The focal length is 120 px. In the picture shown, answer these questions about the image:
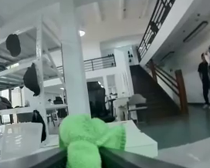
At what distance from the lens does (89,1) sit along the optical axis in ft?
5.54

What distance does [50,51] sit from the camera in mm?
1547

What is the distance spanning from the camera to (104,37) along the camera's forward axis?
6.51 m

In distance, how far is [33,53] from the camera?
1.46 meters

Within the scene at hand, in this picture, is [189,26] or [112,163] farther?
[189,26]

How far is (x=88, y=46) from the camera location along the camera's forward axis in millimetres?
6606

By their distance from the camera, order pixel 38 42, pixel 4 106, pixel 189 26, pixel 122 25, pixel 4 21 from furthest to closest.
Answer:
pixel 122 25, pixel 189 26, pixel 4 21, pixel 4 106, pixel 38 42

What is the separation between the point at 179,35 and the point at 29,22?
13.869 ft

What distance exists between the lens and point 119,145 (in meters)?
0.11

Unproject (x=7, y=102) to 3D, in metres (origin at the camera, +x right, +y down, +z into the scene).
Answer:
(-1.366, 0.261, 1.278)

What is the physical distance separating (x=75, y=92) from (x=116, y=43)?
6.03 metres

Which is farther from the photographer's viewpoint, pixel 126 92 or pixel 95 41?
pixel 95 41

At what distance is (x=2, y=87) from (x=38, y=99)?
1.10m

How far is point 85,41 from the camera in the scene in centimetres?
658.3

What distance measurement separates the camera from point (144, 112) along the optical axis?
302.6 centimetres

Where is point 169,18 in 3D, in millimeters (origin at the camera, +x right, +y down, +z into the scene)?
(1841, -1821, 2872)

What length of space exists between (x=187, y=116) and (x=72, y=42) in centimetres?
329.2

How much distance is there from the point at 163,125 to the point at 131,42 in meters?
5.33

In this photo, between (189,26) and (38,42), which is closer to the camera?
(38,42)

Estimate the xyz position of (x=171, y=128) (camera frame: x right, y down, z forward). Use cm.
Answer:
(135.6, 88.0, 213.5)

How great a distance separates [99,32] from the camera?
255.78 inches

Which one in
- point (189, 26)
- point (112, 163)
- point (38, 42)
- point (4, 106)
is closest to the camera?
point (112, 163)

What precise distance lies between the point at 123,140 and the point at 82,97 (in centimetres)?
120.7
